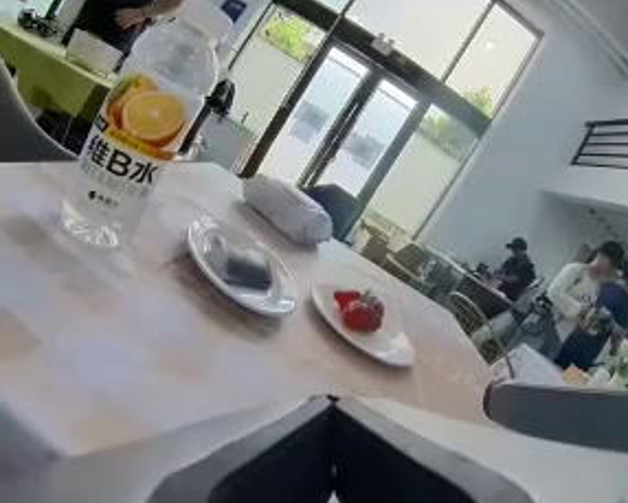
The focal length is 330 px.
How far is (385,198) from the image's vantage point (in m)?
4.41

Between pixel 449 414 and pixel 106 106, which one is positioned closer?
pixel 106 106

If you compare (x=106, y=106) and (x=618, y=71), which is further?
(x=618, y=71)

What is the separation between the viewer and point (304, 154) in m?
4.38

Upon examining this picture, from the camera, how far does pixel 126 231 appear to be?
0.795 ft

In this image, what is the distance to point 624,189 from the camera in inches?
119.00

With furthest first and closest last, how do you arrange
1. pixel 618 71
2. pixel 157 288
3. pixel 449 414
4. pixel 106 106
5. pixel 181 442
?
pixel 618 71 > pixel 449 414 > pixel 157 288 > pixel 106 106 > pixel 181 442

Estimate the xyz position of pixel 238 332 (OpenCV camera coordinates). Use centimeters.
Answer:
(-6.0, 6.4, 25.6)

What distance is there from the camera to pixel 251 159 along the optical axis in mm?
4374

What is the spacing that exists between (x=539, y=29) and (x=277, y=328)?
5426mm

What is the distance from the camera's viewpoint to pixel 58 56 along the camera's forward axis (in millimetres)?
981

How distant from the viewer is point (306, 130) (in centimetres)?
430.5

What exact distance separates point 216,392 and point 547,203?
5.22 m

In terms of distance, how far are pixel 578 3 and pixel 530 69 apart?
118.1 centimetres

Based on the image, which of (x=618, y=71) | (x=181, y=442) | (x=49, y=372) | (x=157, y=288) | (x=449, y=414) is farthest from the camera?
(x=618, y=71)

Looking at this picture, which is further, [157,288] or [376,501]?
[157,288]

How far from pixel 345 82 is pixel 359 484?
4.65 m

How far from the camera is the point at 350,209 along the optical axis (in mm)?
1830

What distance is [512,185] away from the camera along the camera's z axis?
13.344 feet

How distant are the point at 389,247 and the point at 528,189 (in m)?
2.22

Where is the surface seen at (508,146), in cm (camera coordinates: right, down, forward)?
(261.8, -142.0, 394.5)

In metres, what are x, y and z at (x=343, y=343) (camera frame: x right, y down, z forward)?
(0.030, 0.096, 0.339)

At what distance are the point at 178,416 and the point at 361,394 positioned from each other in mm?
164
